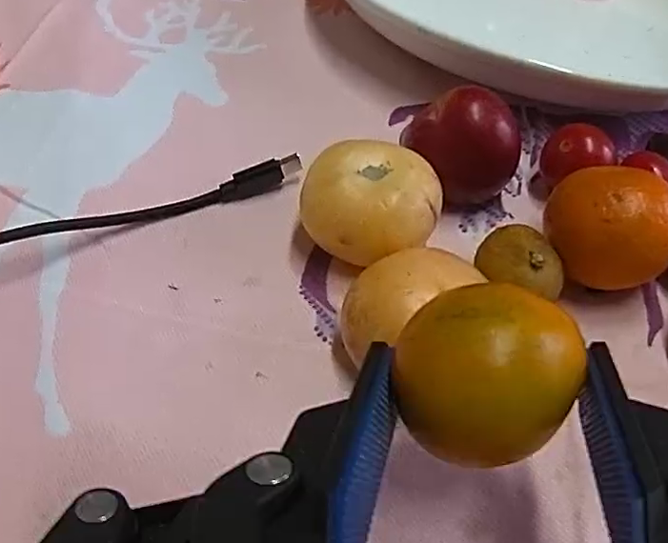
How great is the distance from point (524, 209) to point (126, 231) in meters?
0.14

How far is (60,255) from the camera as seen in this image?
0.18 meters

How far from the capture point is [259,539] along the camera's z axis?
0.07m

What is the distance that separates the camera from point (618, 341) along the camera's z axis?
0.560ft

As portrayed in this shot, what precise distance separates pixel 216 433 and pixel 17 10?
0.27 meters

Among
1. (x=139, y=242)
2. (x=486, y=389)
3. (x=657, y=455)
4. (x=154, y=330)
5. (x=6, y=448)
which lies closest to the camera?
(x=657, y=455)

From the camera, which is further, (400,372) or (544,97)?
(544,97)

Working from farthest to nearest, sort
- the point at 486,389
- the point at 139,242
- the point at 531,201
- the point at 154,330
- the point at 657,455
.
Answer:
the point at 531,201, the point at 139,242, the point at 154,330, the point at 486,389, the point at 657,455

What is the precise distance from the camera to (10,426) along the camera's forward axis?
147 mm

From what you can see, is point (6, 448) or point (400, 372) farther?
point (6, 448)

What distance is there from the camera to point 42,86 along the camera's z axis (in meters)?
0.24

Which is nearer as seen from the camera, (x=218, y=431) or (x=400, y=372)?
(x=400, y=372)

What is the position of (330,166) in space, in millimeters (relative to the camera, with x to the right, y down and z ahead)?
(-2, -31, 175)

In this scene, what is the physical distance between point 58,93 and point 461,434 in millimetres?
225

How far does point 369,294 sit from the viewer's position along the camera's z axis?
151mm

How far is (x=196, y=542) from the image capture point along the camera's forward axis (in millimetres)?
71

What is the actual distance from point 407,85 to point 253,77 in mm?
70

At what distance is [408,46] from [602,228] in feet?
0.41

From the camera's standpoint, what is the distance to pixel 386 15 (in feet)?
0.75

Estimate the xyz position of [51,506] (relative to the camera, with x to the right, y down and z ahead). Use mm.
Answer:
(-78, 61, 134)

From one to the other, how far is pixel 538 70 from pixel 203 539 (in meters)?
0.20

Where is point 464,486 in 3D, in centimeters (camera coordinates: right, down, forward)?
(3.1, 5.6, 14.3)

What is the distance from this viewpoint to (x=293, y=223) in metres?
0.20
